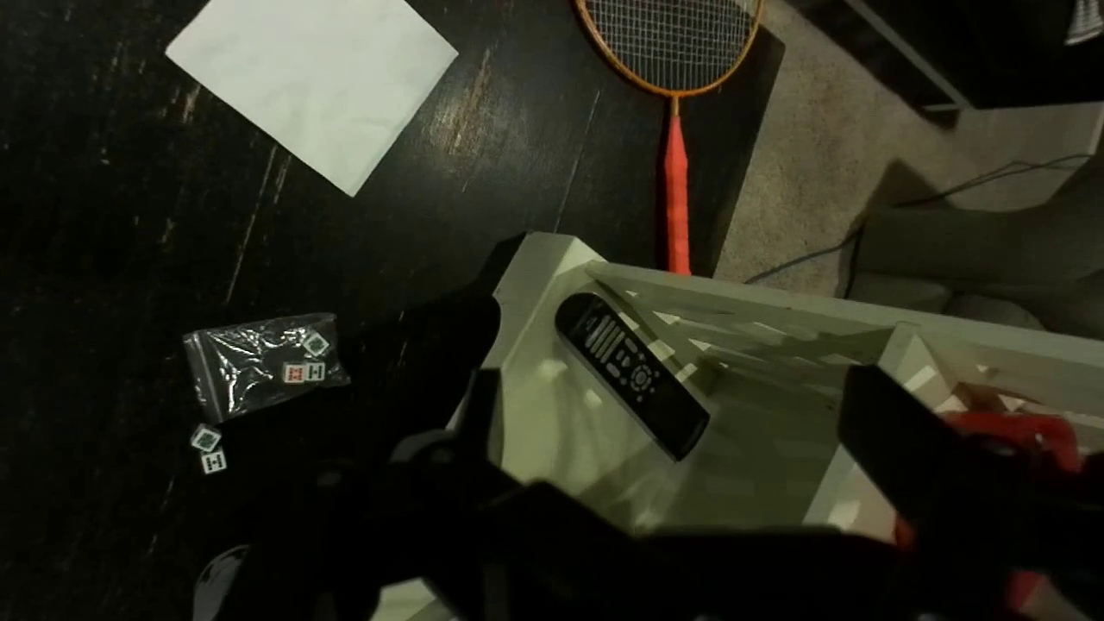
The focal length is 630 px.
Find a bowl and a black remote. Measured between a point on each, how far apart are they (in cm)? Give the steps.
Bowl: pixel (1035, 428), depth ≈ 33.7 cm
Black remote: pixel (635, 376), depth ≈ 61.2 cm
Gap in the image plane ≈ 17.8 cm
Depth gap = 61.2 − 33.7 = 27.5 cm
Total distance = √(gap in the image plane² + depth gap²) = √(17.8² + 27.5²) = 32.8 cm
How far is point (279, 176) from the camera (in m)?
0.523
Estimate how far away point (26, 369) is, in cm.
45.4
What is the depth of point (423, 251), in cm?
60.1
